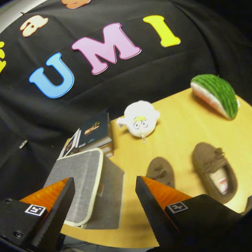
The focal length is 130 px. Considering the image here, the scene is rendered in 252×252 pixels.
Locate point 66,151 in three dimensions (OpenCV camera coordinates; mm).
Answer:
(-340, 170, 654)

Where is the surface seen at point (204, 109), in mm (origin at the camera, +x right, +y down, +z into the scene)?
(376, -89, 505)

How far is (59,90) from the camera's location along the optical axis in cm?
75.8

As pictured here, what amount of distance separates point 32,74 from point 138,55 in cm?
75.7

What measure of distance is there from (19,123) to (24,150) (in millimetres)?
283

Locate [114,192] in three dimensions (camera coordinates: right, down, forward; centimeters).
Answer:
(-2.7, 21.9, 31.0)

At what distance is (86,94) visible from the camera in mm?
804

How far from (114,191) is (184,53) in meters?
0.99

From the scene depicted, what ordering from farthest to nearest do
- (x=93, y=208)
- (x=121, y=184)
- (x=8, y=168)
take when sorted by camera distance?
(x=8, y=168)
(x=121, y=184)
(x=93, y=208)

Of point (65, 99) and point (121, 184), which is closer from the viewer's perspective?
point (121, 184)

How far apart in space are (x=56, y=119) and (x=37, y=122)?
7.89 inches

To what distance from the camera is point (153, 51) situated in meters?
0.66

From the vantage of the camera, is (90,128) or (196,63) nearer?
(90,128)

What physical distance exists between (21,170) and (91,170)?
3.079 ft

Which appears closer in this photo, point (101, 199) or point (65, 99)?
point (101, 199)

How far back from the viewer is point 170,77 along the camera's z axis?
2.556ft

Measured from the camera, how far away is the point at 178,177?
33.9 centimetres

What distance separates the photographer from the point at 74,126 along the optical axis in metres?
0.94

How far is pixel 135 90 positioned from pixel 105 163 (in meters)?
0.64

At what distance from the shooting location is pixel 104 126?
0.57m

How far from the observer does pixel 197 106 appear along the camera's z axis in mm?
545

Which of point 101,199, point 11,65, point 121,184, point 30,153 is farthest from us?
point 30,153

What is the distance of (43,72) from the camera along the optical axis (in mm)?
654
